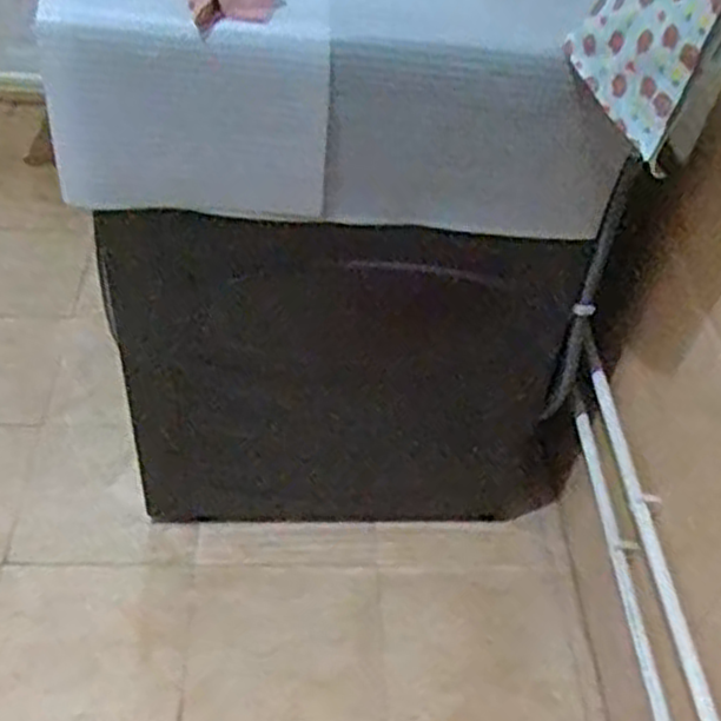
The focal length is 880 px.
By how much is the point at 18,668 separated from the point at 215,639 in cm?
27.3

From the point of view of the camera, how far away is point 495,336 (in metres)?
1.225

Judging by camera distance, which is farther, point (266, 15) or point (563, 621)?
point (563, 621)

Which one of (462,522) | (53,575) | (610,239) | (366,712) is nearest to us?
(610,239)

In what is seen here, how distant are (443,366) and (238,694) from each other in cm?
55.7

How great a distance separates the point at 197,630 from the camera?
51.40 inches

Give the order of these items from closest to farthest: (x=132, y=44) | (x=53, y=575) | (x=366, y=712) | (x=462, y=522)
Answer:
(x=132, y=44) < (x=366, y=712) < (x=53, y=575) < (x=462, y=522)

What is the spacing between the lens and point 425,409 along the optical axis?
131.7 cm

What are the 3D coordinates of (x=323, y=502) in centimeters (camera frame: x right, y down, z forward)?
(-5.9, 23.1, 140.8)

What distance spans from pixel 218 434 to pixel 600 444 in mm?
581

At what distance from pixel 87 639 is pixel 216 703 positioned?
0.212m

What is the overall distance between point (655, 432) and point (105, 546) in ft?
2.812

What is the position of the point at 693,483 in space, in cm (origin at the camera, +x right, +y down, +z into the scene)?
(40.0, 14.9, 103.2)

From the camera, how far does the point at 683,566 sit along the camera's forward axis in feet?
3.422

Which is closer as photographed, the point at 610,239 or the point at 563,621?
the point at 610,239

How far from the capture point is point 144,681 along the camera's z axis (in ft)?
4.056

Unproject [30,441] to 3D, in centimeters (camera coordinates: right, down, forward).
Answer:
(-57.8, 14.4, 155.2)

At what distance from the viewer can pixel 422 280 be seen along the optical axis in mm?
1174

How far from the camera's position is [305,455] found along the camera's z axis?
1.371 m

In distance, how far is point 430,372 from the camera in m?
1.279

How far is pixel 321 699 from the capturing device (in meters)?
1.234

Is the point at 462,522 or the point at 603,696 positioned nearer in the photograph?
the point at 603,696

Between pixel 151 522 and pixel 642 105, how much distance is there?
0.987 m
